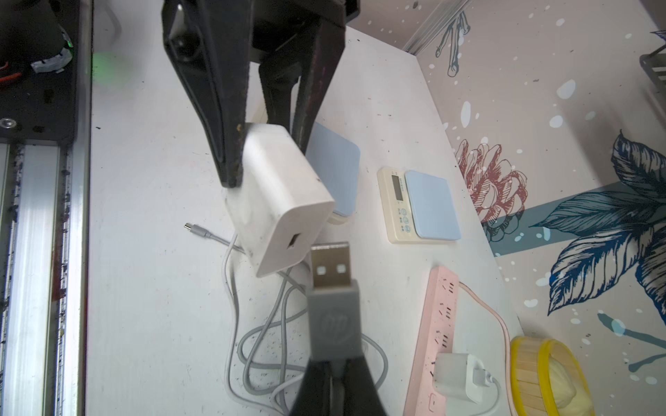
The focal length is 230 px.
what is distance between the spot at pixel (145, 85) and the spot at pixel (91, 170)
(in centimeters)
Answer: 11.7 centimetres
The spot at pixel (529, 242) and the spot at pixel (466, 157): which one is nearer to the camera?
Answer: The spot at pixel (529, 242)
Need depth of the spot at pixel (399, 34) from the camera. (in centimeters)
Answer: 71.4 centimetres
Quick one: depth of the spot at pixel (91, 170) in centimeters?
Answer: 23.3 centimetres
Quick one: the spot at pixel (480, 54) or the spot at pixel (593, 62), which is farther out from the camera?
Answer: The spot at pixel (480, 54)
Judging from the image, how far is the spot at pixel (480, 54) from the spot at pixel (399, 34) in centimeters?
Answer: 24.2 centimetres
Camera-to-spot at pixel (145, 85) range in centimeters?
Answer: 28.4 centimetres
